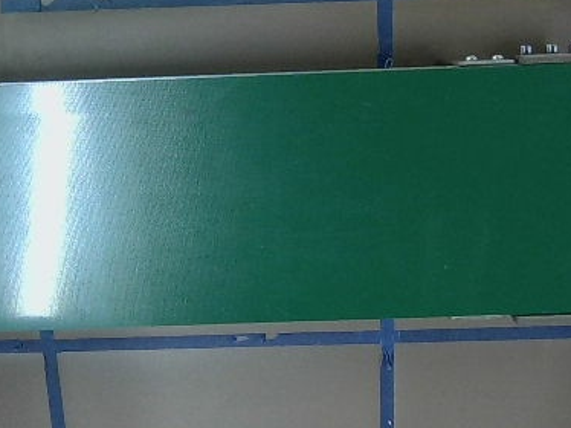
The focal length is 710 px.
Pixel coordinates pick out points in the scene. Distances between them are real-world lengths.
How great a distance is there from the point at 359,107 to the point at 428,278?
111 millimetres

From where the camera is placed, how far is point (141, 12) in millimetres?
466

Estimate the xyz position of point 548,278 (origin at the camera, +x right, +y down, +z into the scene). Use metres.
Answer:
(0.158, 0.039, 0.419)

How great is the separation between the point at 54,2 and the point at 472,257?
12.27 inches

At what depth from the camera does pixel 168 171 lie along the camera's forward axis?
42.2 cm

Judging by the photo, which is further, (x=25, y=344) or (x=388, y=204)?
(x=25, y=344)

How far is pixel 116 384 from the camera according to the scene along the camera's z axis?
0.538 meters

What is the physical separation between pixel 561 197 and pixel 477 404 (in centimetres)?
19.1

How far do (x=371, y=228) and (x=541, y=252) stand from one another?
0.336ft

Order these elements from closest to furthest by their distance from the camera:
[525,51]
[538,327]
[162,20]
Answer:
[525,51] → [162,20] → [538,327]

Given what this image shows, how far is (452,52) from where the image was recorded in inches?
17.99

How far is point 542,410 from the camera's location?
0.519 metres

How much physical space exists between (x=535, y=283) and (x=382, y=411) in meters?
0.170

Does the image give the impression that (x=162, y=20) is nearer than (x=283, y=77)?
No

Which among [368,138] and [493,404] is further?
[493,404]

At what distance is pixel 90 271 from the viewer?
0.441m

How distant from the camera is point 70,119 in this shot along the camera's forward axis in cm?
41.8

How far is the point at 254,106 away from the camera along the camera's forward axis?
407mm

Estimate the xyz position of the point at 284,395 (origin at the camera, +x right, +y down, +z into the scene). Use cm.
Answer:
(0.0, 13.4, 53.1)

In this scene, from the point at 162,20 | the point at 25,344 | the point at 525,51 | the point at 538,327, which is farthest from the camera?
the point at 25,344

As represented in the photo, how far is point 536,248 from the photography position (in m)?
0.415

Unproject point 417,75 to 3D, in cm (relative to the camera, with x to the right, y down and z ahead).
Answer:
(7.4, -7.8, 39.4)

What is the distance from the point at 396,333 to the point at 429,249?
0.111 metres
